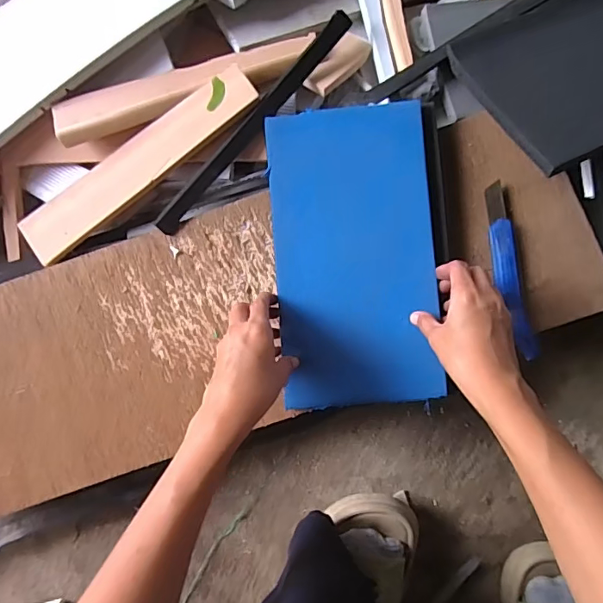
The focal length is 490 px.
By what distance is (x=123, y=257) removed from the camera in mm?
503

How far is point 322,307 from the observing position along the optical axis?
1.505 feet

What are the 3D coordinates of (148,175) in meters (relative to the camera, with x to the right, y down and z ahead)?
(-0.156, -0.129, 0.497)

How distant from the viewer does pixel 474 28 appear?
1.662 feet

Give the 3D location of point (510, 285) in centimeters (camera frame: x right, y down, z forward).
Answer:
(20.1, -1.5, 46.7)

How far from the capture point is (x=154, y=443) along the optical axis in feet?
1.600

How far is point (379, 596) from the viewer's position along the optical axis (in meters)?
0.463

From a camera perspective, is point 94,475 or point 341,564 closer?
point 341,564

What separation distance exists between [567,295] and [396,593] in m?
0.336

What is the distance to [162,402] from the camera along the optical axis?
0.489 m

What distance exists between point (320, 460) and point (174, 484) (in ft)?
0.811

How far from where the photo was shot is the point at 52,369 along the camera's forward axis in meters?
0.497

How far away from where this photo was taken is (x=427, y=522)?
1.678 feet

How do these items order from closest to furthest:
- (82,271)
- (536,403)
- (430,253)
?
(536,403)
(430,253)
(82,271)

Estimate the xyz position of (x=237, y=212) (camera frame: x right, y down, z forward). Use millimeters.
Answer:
(-66, -92, 502)

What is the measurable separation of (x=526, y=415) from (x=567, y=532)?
0.073 meters

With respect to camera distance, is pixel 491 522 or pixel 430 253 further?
pixel 491 522

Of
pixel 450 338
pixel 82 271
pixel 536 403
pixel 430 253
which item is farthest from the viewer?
pixel 82 271

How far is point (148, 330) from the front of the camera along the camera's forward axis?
1.625 ft

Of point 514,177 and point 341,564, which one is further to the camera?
point 514,177

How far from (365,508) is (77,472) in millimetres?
292

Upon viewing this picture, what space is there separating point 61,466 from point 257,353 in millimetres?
264

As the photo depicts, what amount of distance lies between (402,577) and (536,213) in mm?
385
